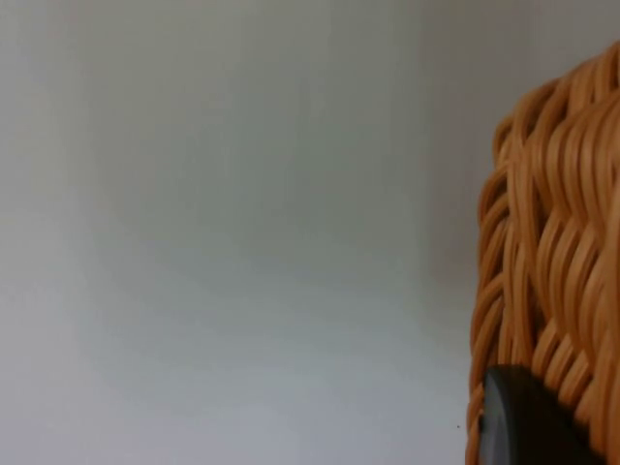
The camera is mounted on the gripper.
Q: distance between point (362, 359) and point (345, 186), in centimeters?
about 8.2 centimeters
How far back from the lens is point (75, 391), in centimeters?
about 23.8 centimeters
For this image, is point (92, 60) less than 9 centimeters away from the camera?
no
